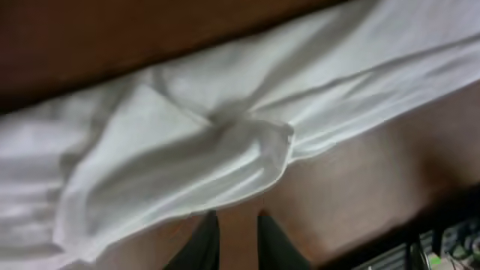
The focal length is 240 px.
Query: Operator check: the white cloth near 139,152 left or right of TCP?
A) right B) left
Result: B) left
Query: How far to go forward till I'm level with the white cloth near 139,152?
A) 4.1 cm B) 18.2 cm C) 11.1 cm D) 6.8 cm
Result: C) 11.1 cm
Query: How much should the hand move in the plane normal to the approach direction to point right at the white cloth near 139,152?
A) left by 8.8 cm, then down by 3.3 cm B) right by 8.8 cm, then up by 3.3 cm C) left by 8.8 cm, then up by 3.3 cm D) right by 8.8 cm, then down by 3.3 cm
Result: A) left by 8.8 cm, then down by 3.3 cm
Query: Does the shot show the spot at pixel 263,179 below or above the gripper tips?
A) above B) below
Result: A) above
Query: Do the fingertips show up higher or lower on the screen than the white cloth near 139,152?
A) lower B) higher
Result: A) lower
